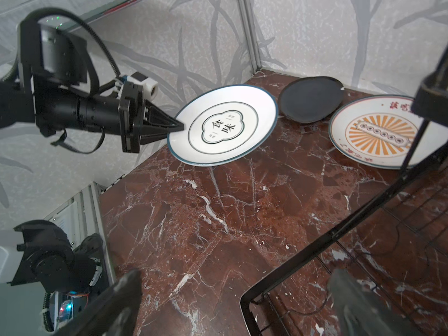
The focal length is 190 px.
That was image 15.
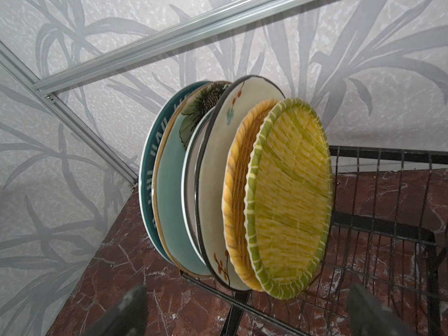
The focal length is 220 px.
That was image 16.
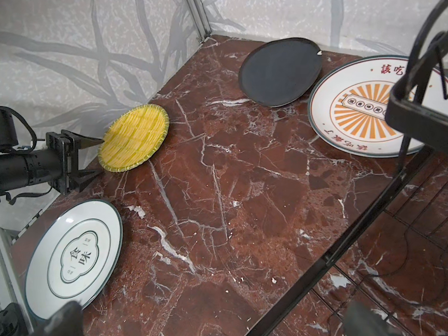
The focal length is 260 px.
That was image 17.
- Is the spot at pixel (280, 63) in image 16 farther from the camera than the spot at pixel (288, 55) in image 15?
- nope
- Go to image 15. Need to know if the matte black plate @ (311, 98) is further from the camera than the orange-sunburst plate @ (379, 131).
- yep
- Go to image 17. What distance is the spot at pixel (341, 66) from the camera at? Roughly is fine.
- 48 centimetres
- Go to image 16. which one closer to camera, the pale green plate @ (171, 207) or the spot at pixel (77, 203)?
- the pale green plate @ (171, 207)
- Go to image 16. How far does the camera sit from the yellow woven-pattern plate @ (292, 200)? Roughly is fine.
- 22 centimetres
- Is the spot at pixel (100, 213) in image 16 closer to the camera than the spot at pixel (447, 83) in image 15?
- nope
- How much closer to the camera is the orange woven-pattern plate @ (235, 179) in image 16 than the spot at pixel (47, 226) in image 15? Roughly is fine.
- 20 centimetres
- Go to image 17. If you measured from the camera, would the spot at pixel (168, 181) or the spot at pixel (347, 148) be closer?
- the spot at pixel (347, 148)
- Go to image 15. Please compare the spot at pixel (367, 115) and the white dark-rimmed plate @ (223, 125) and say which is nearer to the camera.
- the white dark-rimmed plate @ (223, 125)
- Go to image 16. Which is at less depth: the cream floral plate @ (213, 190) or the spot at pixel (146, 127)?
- the cream floral plate @ (213, 190)
